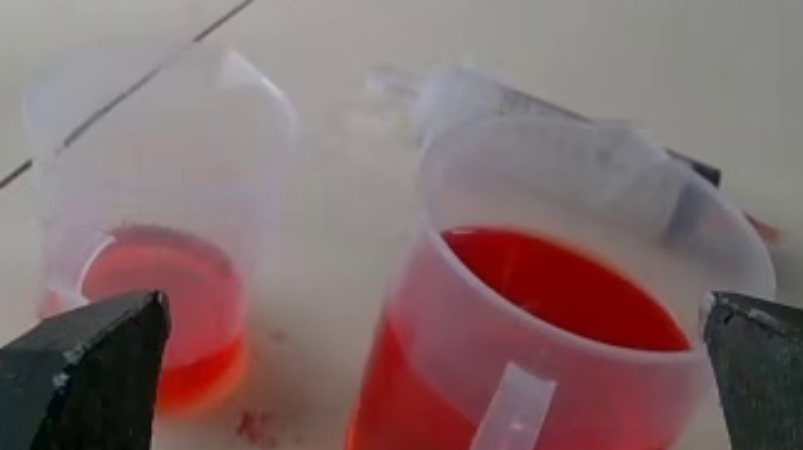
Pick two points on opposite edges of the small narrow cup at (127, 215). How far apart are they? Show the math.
Real size: about 6.8 cm
Edge pixels: (38, 195), (268, 248)
Size in pixels = sqrt((268 - 38)^2 + (248 - 195)^2) = 236 px
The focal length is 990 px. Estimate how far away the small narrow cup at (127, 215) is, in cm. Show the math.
Depth = focal length * real size / size in pixels = 990 * 6.8 / 236 = 28.5 cm
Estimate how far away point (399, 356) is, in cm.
25.2
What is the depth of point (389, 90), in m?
0.465
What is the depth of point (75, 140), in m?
0.267
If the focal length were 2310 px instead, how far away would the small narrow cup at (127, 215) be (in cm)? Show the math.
Depth = focal length * real size / size in pixels = 2310 * 6.8 / 236 = 66.6 cm
